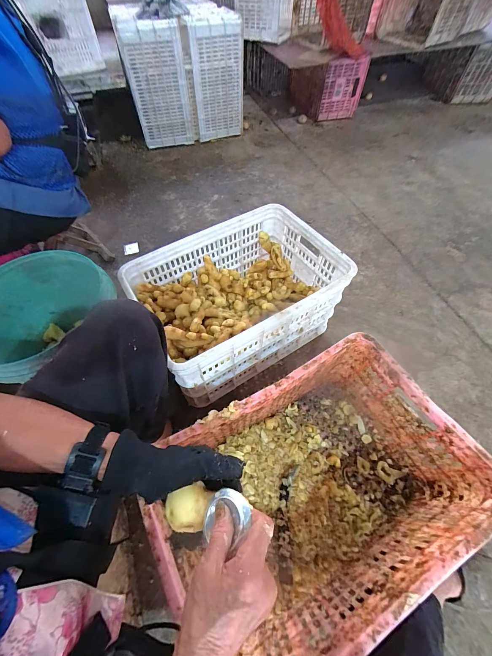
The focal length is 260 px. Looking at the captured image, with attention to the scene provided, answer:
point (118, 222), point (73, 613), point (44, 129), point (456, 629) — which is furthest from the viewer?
point (118, 222)

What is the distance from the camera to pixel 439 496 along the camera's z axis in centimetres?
57.7

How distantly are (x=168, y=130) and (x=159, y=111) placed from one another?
9.7cm

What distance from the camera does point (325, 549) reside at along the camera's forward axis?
564 millimetres

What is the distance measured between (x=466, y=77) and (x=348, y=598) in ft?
8.512

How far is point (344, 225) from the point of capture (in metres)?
1.144

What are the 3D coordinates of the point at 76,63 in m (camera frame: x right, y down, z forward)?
(-0.788, -1.229, 1.148)

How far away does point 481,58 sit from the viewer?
150.4 centimetres

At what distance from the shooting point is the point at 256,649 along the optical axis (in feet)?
1.517

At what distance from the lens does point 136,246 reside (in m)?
1.110

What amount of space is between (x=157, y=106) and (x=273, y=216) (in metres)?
1.225

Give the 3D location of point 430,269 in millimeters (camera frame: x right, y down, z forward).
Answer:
(694, -227, 1014)

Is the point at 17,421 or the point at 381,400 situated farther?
the point at 381,400

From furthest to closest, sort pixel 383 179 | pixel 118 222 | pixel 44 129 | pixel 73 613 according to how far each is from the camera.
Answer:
pixel 383 179 > pixel 118 222 > pixel 44 129 > pixel 73 613

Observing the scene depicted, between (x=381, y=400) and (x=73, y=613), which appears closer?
(x=73, y=613)

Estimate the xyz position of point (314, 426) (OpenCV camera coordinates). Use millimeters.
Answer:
(182, 261, 728)

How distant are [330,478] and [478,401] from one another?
490mm

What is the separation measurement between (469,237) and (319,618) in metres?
1.319

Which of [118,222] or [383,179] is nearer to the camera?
[118,222]

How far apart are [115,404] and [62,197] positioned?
27.82 inches

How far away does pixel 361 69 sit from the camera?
1401mm

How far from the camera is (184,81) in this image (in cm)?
138.8

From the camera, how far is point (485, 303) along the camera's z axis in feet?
3.079
